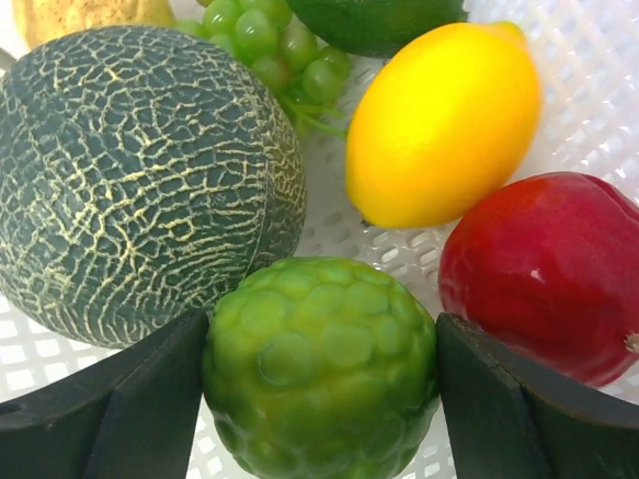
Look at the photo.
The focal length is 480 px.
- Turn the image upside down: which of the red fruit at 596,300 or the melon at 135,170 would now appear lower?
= the melon
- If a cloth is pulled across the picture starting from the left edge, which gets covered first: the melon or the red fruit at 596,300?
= the melon
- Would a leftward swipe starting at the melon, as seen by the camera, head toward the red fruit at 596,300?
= no
